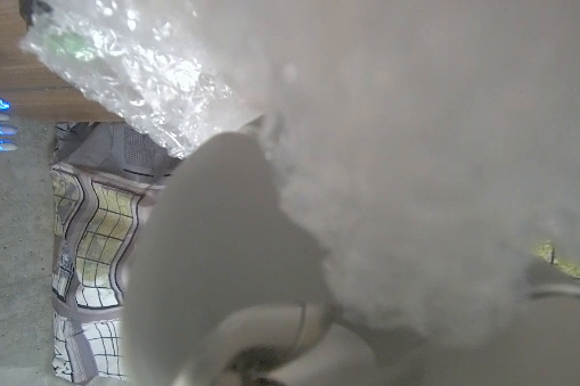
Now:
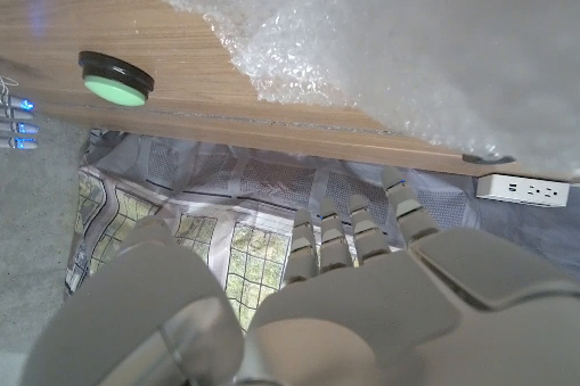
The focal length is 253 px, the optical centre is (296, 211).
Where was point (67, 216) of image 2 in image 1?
[45, 220]
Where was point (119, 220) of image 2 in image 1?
[100, 215]
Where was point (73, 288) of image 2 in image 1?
[61, 292]
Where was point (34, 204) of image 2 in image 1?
[6, 209]
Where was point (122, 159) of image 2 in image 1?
[95, 151]
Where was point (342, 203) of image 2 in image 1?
hidden
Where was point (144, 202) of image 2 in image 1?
[124, 192]
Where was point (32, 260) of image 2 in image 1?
[12, 268]
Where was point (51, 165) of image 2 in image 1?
[18, 166]
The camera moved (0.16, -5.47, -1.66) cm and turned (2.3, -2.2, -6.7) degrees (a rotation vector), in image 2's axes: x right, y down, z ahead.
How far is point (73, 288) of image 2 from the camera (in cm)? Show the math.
Same point in image 1: (61, 292)
Lens distortion: small, but non-square pixels can throw off triangulation
Estimated depth: about 90.2 cm
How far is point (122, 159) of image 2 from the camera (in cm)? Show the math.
Same point in image 1: (95, 151)
Lens distortion: small
With the camera's turn undone = (95, 151) rotated by (-2.3, 2.2, 6.7) degrees = (120, 142)
Shift in y = 142 - 159 = -17 px
Pixels from centre = 142 - 211 = -69 px
Depth = (focal length * move down - pixels from centre * move ahead) / shift = (253 * (-5.47) - (-69) * (-1.66)) / (-17) = (-1383.91 - 114.54) / (-17) = -1498.45 / (-17) = 88.1 cm
